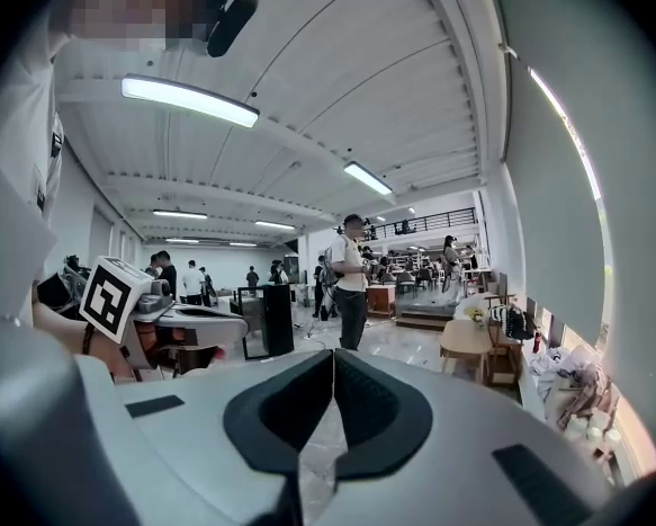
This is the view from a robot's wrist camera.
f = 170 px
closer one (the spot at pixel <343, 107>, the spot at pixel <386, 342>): The spot at pixel <343, 107>.
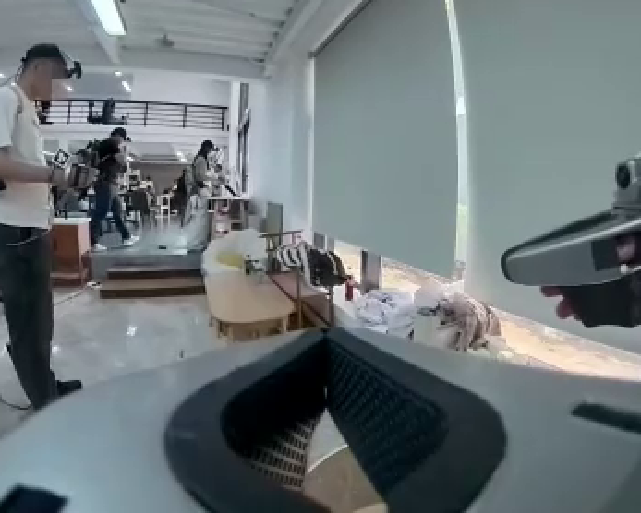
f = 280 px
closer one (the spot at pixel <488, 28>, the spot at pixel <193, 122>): The spot at pixel <488, 28>.
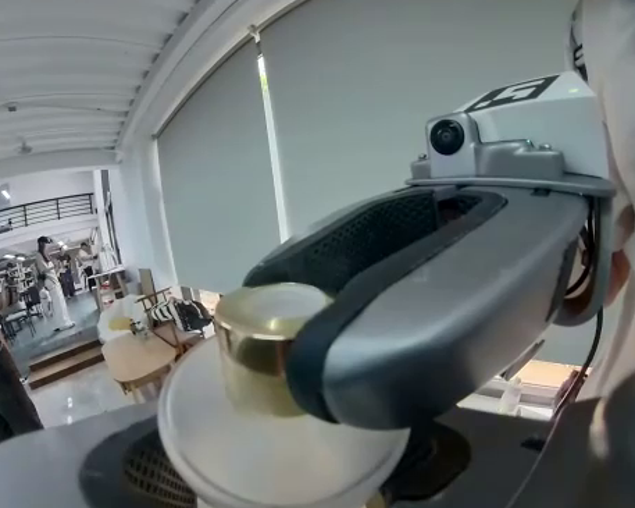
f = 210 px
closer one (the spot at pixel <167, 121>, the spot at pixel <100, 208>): The spot at pixel <167, 121>.
